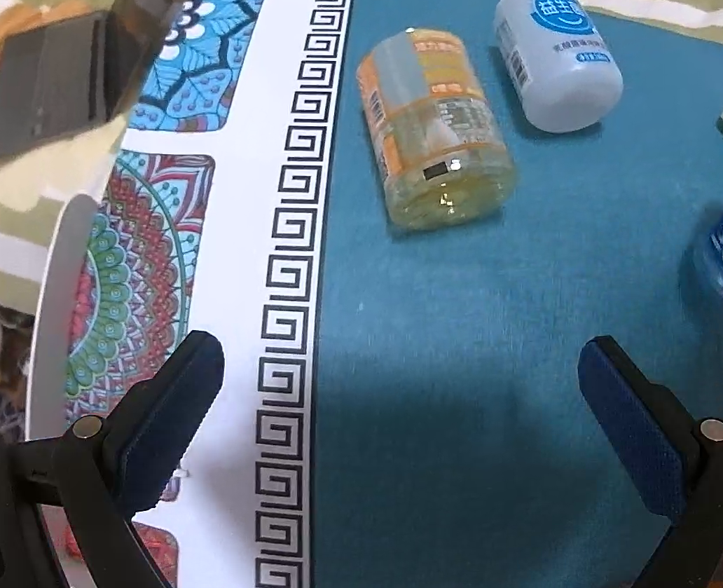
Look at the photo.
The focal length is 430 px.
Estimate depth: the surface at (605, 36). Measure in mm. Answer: 243 mm.
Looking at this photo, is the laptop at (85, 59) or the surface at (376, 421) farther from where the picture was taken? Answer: The laptop at (85, 59).
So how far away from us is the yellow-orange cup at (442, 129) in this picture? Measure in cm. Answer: 16 cm.
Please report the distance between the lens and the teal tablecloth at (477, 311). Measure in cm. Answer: 20 cm.
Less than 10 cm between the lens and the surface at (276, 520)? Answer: No.
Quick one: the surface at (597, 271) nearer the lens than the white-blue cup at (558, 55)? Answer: No.
